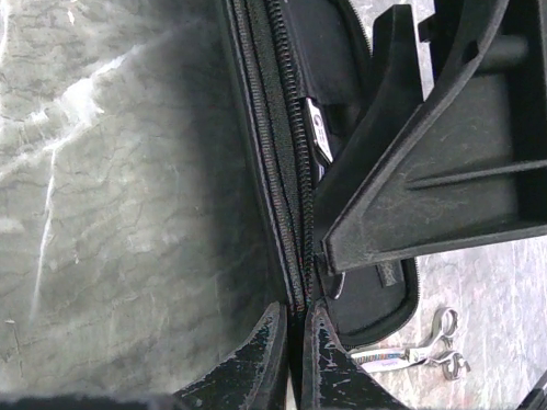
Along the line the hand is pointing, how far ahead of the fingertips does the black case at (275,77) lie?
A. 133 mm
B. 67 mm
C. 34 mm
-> A
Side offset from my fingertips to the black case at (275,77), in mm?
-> left: 17 mm
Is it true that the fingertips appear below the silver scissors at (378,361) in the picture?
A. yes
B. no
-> B
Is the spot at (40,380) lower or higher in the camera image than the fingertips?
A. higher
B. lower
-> B
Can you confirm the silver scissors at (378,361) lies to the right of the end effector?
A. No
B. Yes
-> B
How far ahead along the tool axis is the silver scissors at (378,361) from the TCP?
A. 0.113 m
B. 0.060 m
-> B
